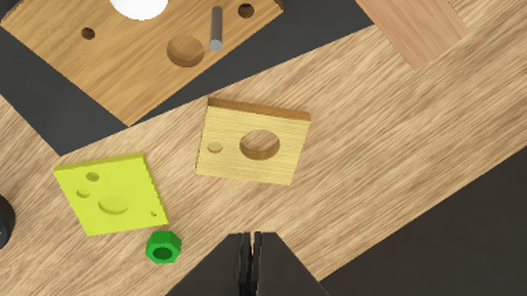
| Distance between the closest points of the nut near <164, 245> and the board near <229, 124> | 0.097 m |
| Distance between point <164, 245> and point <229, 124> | 0.170 m |
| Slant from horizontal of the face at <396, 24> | 0 degrees |
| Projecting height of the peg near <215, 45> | 0.052 m |
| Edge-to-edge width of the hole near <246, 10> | 0.013 m |
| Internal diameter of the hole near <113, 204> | 0.029 m |
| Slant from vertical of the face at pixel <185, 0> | 90 degrees |
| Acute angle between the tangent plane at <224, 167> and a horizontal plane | 0 degrees |
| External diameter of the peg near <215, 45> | 0.009 m |
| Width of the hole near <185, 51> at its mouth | 0.030 m |
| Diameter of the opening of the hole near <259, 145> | 0.037 m |
